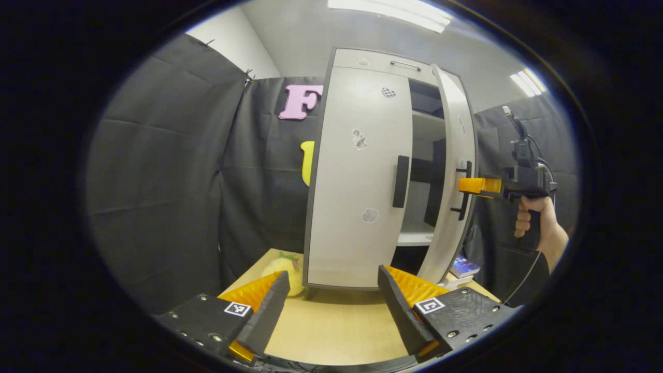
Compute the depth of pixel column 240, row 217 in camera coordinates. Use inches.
~41.8 inches

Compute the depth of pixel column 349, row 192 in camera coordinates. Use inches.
~18.7 inches

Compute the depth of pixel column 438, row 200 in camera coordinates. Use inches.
~26.5 inches

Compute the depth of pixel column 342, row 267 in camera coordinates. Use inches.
~19.8 inches

